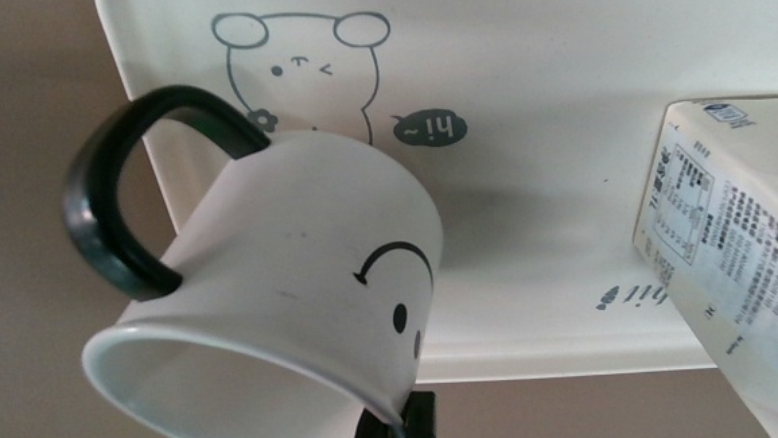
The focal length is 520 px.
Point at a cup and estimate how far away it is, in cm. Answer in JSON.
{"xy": [276, 322], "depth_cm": 12.3}
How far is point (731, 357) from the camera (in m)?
0.178
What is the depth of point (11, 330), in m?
0.249
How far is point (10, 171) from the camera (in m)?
0.201
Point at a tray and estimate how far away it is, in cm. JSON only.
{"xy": [509, 42], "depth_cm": 18.3}
